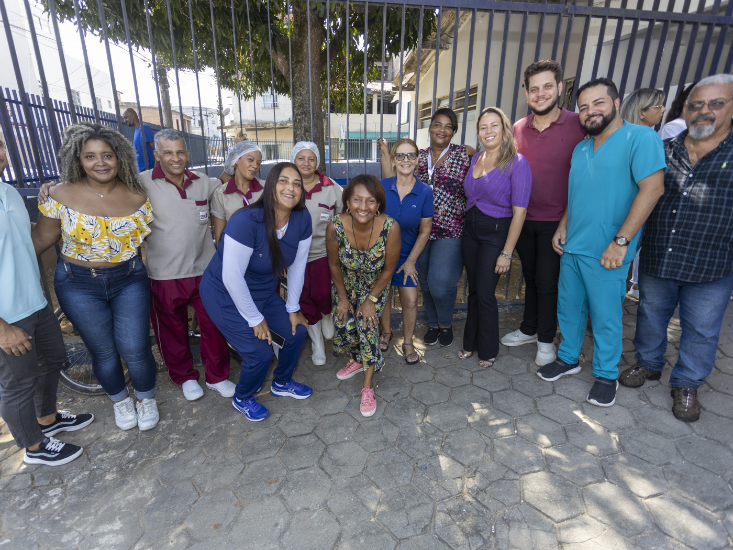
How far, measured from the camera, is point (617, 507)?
7.47ft

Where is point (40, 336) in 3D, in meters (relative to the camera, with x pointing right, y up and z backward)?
(-2.04, -0.39, -2.55)

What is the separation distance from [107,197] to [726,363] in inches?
197

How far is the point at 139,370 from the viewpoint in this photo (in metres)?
2.94

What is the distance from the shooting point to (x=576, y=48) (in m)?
7.90

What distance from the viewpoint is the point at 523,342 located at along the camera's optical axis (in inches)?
157

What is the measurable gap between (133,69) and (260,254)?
6.18 feet

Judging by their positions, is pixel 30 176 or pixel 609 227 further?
pixel 30 176

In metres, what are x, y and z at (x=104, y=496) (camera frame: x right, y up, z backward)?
(-1.51, -1.28, -2.36)

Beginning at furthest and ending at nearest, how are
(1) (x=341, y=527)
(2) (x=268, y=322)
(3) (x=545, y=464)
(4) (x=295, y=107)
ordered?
(4) (x=295, y=107) → (2) (x=268, y=322) → (3) (x=545, y=464) → (1) (x=341, y=527)

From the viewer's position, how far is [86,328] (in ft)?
8.81

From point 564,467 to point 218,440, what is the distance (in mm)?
2216

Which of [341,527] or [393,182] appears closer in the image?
[341,527]

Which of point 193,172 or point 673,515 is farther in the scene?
point 193,172

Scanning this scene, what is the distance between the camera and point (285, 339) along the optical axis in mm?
3063

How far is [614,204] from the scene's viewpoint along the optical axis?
286 centimetres

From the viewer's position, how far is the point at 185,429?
2.91m

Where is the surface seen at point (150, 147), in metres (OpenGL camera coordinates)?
(-2.95, 1.73, -5.61)

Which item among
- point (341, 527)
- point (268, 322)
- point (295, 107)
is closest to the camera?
point (341, 527)

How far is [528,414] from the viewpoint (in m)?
3.03

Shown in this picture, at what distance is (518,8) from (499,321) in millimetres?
2969

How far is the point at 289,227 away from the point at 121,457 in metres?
1.85

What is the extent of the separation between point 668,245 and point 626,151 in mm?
732
